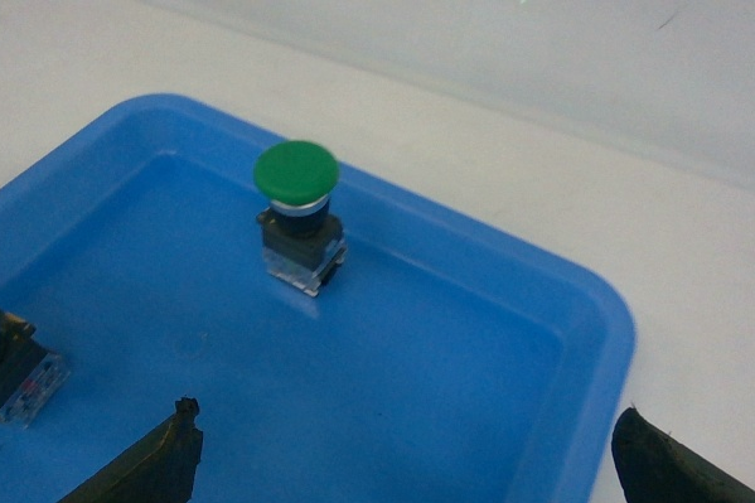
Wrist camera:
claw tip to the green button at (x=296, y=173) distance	14.7 centimeters
